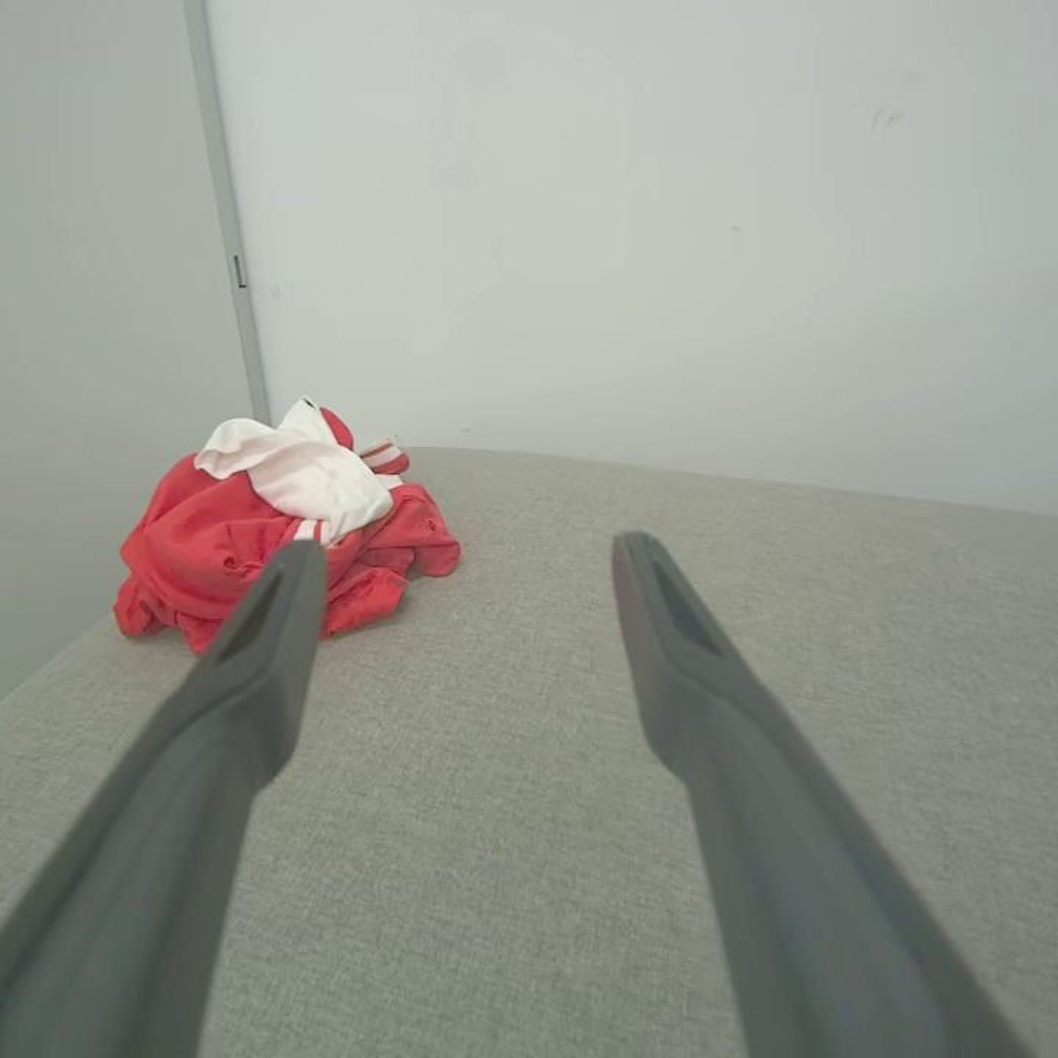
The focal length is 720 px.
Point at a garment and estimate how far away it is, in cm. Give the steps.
Location: (215, 526)
Opposite edges: (117, 600), (420, 486)
Span in pixels = √((420 - 117)² + (600 - 486)²) = 324 px
Real span ≈ 16.5 cm
Depth = focal length · real span / span in pixels = 720 · 16.5 / 324 = 36.7 cm
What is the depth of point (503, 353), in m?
0.772
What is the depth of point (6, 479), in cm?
60.3
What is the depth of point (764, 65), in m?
0.592
